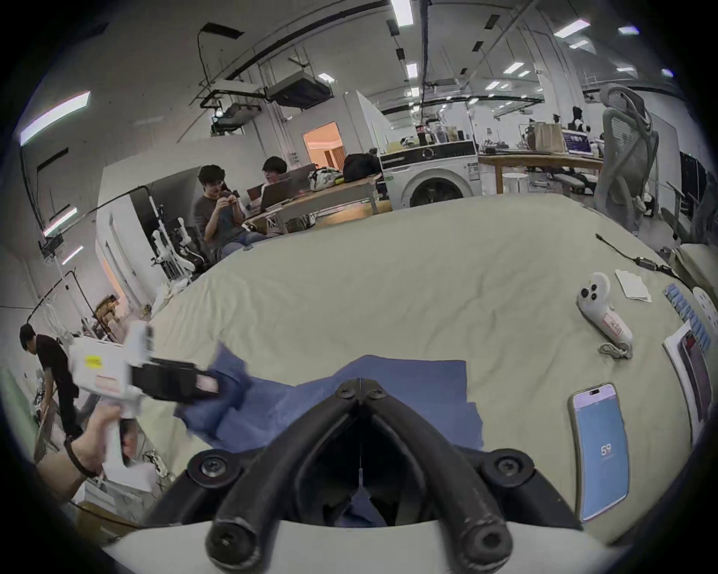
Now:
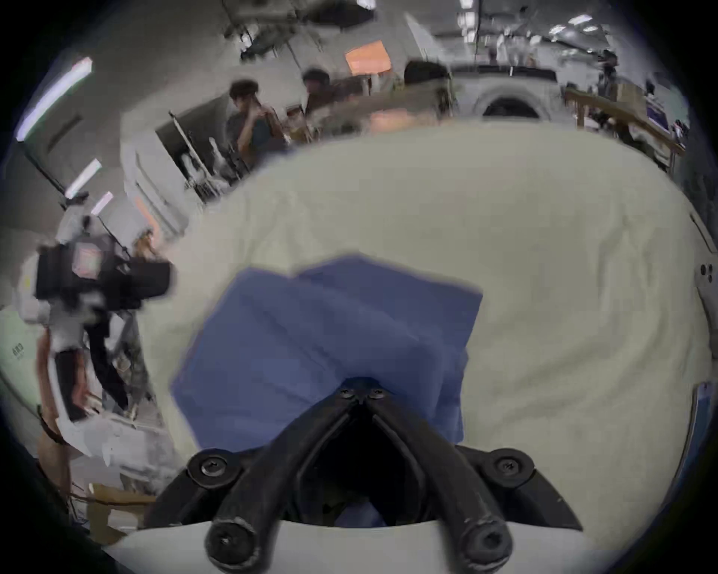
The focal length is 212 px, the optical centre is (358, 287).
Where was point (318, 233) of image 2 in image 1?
[262, 331]
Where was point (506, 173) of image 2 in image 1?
[388, 275]
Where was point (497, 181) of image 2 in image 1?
[378, 284]
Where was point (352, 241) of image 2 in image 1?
[280, 338]
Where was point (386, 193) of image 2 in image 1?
[305, 301]
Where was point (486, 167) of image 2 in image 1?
[376, 272]
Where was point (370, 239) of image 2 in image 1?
[290, 337]
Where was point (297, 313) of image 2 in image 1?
[248, 380]
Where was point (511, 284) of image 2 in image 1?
[356, 358]
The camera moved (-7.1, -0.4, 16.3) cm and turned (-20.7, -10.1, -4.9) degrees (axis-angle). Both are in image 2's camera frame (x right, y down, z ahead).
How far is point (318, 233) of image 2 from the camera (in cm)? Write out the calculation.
Match in image 1: (262, 331)
Lens distortion: too large to triangulate
Depth by eye ~ 27.1 cm
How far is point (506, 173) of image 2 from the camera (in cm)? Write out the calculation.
Match in image 1: (388, 275)
Lens distortion: too large to triangulate
Depth by eye ~ 23.7 cm
